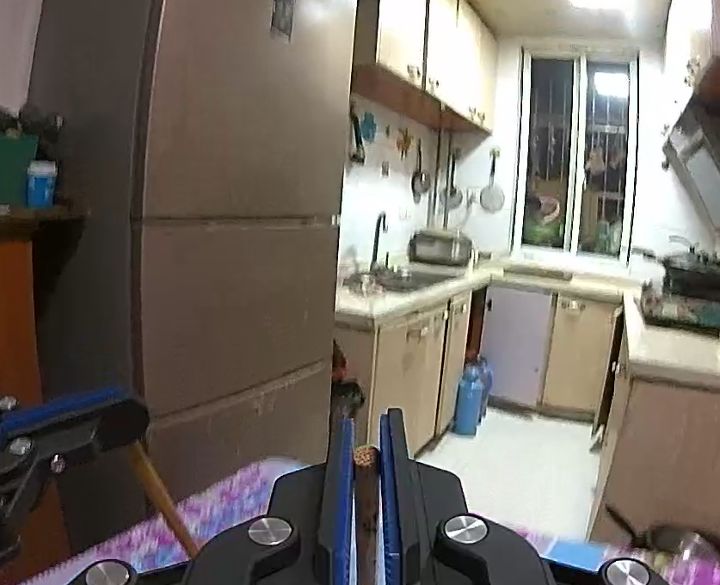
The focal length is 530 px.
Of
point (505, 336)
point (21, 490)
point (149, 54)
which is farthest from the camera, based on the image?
point (505, 336)

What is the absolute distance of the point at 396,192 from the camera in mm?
2997

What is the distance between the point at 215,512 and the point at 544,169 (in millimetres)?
3166

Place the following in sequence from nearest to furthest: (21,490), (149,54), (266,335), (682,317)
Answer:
(21,490) → (149,54) → (266,335) → (682,317)

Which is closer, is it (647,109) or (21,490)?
(21,490)

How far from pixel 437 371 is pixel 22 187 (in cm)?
188.1

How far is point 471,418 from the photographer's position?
270.3 centimetres

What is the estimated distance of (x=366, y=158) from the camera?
104.85 inches

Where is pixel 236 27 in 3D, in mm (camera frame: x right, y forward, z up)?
(-231, 882, 492)

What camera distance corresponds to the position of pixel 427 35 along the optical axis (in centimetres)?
214.3

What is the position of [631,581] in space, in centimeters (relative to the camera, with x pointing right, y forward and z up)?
(4.1, 6.3, -4.3)

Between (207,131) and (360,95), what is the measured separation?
1768 millimetres

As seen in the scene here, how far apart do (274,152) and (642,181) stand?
2.758 m

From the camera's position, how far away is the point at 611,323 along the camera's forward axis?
2.634m

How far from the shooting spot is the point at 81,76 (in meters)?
0.917

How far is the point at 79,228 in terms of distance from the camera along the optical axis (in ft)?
3.079

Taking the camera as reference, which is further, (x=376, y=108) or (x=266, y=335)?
(x=376, y=108)

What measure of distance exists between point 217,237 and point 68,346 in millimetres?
422

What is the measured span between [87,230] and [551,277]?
2.633m

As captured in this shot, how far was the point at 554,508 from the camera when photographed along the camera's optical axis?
1956 mm

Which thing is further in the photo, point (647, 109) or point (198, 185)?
point (647, 109)

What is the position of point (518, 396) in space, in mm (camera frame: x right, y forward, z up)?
(932, 2994, -612)

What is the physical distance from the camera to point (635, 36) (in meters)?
2.674
